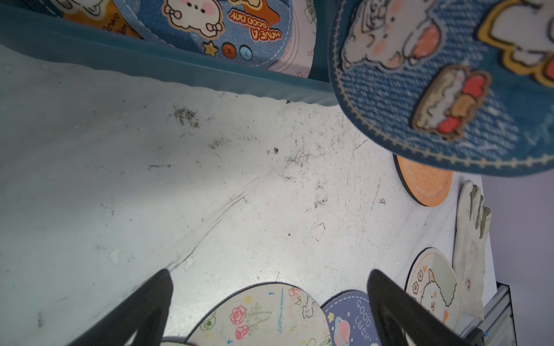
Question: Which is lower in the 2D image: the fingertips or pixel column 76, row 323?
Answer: In the 2D image, pixel column 76, row 323 appears lower than the fingertips.

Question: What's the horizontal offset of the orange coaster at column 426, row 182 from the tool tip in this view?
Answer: Looks like 0.28 m to the right.

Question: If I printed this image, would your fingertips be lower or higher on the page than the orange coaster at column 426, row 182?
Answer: The fingertips are lower in the image.

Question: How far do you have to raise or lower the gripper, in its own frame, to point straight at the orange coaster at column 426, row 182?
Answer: Shift 0.09 m down.

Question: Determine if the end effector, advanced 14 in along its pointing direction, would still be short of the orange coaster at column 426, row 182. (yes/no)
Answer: No

